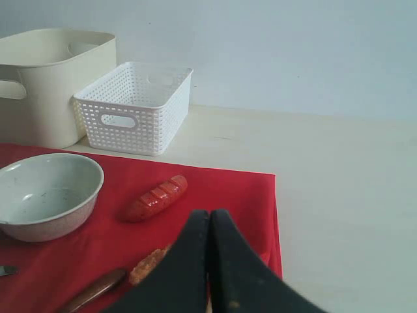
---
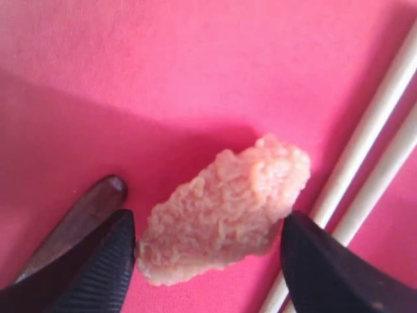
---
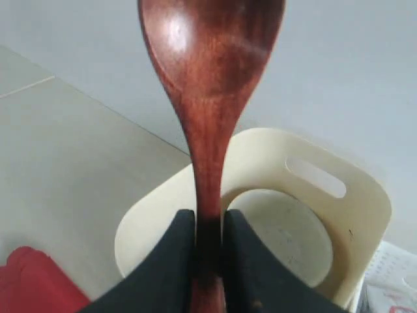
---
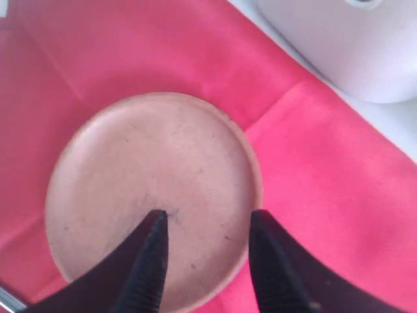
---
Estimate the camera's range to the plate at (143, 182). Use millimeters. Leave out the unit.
226
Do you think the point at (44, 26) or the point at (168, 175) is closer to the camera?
point at (168, 175)
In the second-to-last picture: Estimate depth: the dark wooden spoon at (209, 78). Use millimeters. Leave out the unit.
93
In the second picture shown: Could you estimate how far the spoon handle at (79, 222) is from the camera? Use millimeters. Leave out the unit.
128
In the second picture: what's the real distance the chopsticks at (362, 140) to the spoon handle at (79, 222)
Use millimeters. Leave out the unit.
110
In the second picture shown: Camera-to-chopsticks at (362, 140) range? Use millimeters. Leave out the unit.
112
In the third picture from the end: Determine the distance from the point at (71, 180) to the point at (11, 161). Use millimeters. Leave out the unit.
23
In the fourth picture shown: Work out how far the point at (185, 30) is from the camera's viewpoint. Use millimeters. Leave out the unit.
253
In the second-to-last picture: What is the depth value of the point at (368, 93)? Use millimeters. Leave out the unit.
321
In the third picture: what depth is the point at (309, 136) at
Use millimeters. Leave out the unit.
387
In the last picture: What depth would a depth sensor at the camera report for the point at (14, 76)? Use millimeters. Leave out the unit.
274
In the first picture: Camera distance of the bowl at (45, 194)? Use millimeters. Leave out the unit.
407
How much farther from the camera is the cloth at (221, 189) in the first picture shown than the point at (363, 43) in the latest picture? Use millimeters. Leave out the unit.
262
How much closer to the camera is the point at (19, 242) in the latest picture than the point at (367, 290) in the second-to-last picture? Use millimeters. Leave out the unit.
110
